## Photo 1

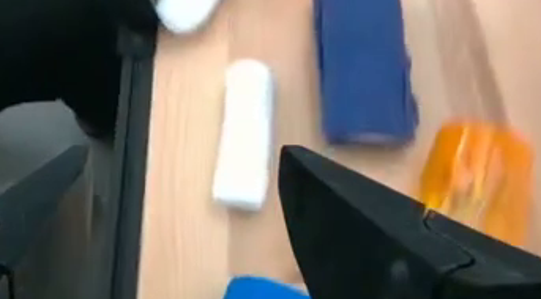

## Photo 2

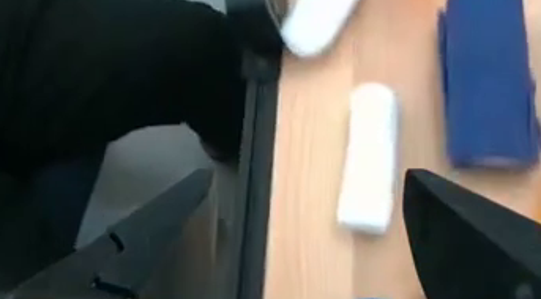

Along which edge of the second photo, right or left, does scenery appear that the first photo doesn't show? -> left
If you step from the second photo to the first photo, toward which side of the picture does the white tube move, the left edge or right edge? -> left edge
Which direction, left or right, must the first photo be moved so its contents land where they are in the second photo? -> right
